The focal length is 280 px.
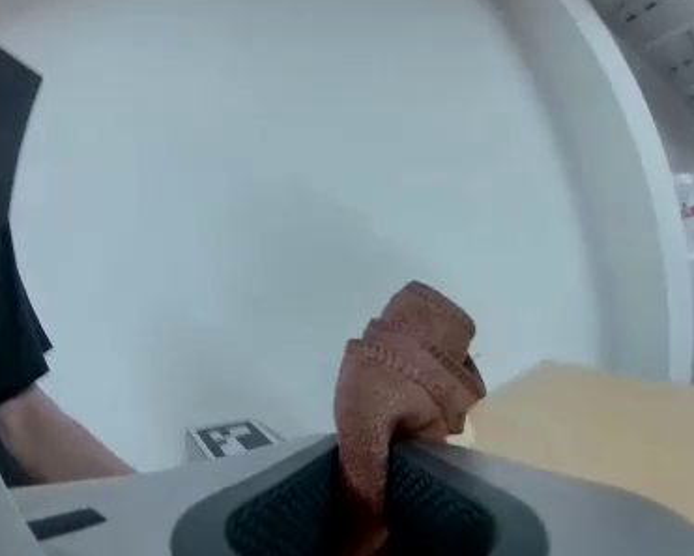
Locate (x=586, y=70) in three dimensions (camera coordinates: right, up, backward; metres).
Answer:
(0.907, 0.830, -0.729)

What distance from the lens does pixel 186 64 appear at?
541 millimetres

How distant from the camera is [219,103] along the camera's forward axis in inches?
21.82

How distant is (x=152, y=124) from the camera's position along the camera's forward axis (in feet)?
1.684

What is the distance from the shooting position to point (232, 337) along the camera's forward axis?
0.519m

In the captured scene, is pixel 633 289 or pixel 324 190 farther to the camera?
pixel 633 289

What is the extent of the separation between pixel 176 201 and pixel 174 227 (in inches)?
2.11

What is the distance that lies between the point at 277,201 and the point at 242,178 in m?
0.087

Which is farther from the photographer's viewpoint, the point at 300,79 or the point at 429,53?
the point at 429,53

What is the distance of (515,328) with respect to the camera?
2.340 ft

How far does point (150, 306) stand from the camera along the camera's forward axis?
19.05 inches

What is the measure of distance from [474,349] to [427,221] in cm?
34.8

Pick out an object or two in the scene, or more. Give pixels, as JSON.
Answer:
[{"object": "brown cloth", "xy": [403, 364]}]

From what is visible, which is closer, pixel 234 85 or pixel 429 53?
pixel 234 85

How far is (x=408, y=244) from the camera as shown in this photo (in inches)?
25.14

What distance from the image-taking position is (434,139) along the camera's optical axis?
697mm

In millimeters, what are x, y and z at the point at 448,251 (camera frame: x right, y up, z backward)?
(249, 66, -668)

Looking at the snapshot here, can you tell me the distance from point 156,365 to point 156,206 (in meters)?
0.307
